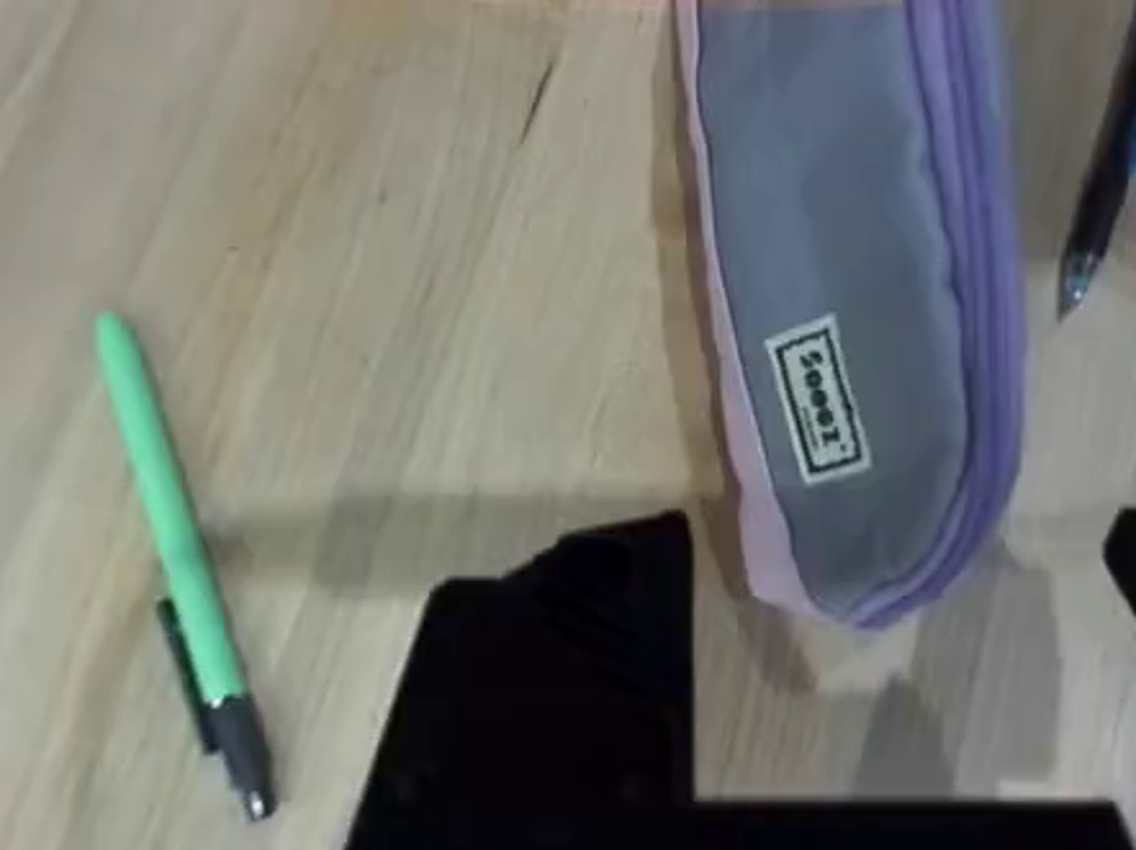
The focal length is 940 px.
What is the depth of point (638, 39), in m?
0.306
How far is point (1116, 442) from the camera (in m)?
0.307
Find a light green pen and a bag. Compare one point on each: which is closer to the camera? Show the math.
Light green pen: at (196, 617), depth: about 25.1 cm
Bag: at (841, 88), depth: about 22.2 cm
Depths: 22.2 < 25.1
Closer to the camera: bag
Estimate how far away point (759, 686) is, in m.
0.278
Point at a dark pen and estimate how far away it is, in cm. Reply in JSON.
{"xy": [1111, 168], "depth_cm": 31.6}
